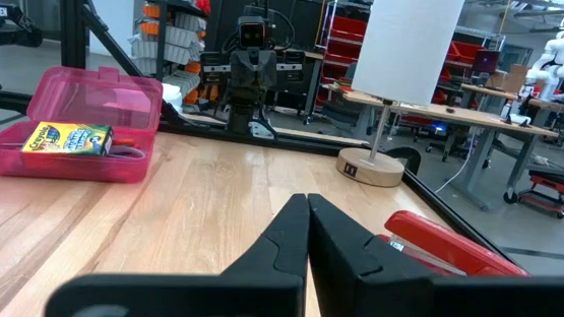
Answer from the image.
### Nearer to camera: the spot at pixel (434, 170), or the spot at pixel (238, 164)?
the spot at pixel (238, 164)

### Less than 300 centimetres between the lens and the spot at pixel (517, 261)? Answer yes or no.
yes

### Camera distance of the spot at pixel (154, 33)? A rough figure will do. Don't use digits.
two hundred forty-two centimetres

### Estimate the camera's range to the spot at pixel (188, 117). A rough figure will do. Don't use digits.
eighty centimetres

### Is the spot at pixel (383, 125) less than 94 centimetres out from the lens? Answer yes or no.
yes

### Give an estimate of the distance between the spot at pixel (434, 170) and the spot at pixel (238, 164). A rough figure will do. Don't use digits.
three hundred thirty-seven centimetres

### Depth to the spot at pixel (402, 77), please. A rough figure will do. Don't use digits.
sixty centimetres

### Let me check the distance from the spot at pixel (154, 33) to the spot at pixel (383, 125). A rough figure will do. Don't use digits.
two hundred twenty-eight centimetres

